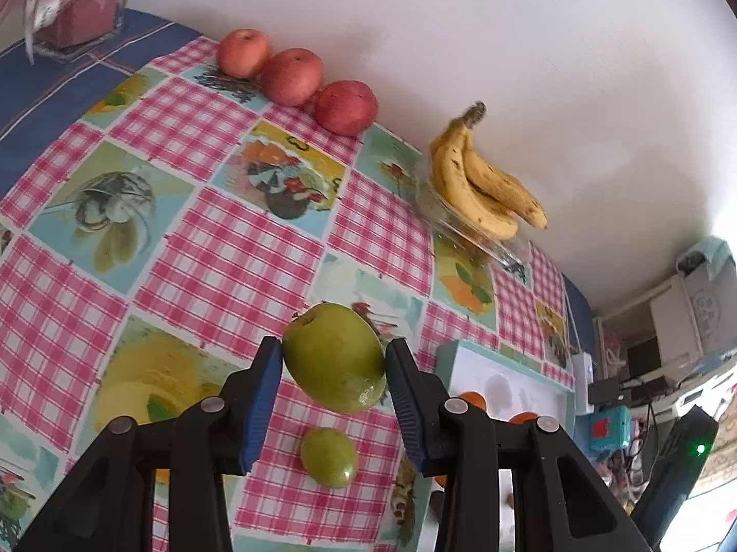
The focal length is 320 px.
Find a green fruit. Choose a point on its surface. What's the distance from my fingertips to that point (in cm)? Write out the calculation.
Where the fingertips would meet: pixel (329, 344), depth ≈ 13.1 cm
Green fruit: pixel (331, 350), depth ≈ 10.5 cm
Forward = object depth - fingertip depth = 10.5 - 13.1 = -2.6 cm
Right of the fingertips ≈ 0.1 cm
Down from the fingertips ≈ -0.4 cm
Total distance = sqrt(forward^2 + right^2 + down^2) = sqrt((-2.6)^2 + 0.1^2 + (-0.4)^2) = 2.6 cm
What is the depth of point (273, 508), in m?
0.176
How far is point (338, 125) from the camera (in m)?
0.362
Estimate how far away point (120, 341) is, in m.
0.182
